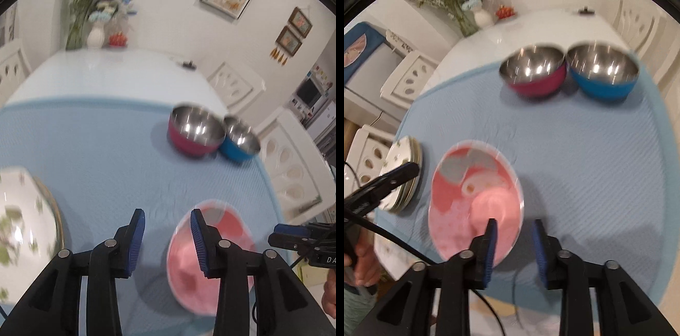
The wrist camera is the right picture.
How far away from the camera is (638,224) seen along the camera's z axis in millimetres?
133

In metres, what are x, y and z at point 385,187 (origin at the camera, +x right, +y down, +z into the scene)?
(-0.131, 0.017, 0.124)

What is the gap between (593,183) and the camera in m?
0.17

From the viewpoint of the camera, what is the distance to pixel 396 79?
49.0 centimetres

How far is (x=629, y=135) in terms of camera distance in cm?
17.2

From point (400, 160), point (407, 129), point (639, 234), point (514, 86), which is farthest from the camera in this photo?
point (407, 129)

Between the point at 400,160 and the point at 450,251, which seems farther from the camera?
the point at 400,160

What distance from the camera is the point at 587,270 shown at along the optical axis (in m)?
0.06

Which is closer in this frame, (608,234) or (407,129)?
(608,234)

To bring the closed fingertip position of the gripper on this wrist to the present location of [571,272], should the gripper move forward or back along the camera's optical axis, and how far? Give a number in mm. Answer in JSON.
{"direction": "back", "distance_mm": 70}

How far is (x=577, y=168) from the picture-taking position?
0.620 feet

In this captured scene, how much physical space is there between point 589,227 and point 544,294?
3.96 inches

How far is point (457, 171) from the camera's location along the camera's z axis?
0.604 ft

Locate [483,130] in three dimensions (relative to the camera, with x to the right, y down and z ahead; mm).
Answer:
(-50, -67, 276)

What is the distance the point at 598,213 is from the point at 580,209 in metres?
0.02

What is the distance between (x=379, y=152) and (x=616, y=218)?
2.463 ft

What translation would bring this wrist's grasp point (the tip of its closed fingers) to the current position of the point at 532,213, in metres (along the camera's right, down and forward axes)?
(0.024, 0.009, 0.068)

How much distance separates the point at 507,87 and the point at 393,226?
428 mm

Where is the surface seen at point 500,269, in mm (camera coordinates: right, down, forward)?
(-15, 134, 180)

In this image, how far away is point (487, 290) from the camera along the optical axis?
17.4cm

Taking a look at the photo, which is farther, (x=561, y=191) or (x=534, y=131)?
(x=534, y=131)

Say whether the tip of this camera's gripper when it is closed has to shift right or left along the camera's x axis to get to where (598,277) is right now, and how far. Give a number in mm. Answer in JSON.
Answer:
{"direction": "right", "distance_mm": 40}

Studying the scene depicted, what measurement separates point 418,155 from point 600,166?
329mm

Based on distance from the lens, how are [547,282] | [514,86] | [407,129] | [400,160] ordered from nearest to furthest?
[547,282] < [514,86] < [400,160] < [407,129]

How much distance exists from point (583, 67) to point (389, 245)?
1.938 feet

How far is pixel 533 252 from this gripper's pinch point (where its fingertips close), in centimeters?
7.7

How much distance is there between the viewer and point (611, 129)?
186 millimetres
